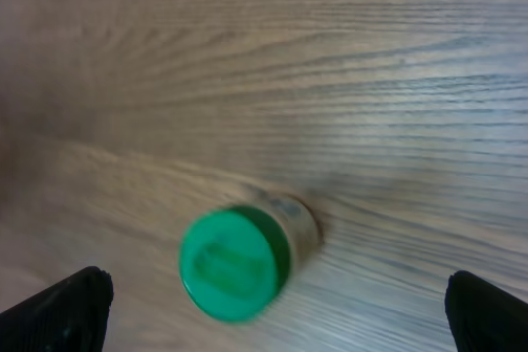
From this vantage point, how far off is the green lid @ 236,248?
19 centimeters
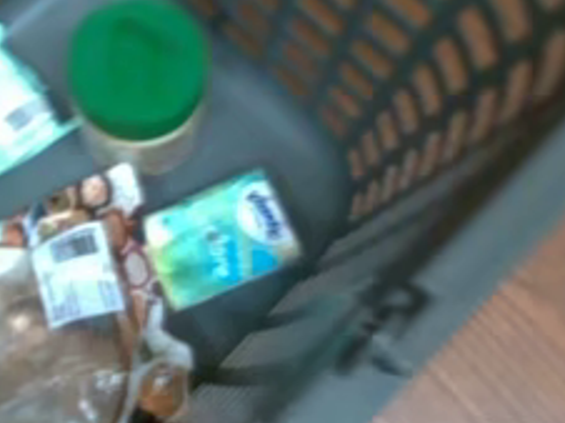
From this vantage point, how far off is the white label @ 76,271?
41 centimeters
